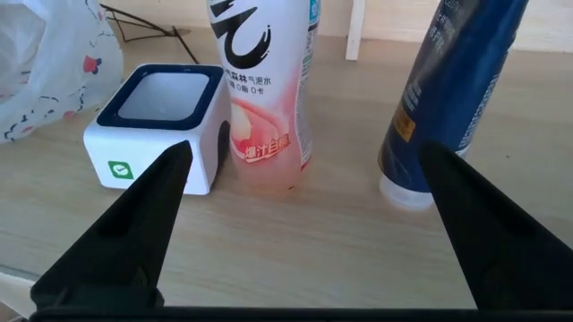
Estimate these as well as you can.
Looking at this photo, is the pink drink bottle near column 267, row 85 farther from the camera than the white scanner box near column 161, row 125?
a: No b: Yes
a
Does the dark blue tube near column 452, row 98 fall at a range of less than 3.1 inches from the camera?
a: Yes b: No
b
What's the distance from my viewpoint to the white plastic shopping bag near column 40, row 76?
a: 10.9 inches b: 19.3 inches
a
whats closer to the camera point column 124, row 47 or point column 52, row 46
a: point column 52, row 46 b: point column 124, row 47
a
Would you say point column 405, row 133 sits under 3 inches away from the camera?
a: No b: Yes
a
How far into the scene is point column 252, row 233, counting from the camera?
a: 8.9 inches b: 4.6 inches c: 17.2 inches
a
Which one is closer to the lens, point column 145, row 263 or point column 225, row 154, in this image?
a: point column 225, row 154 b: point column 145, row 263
b
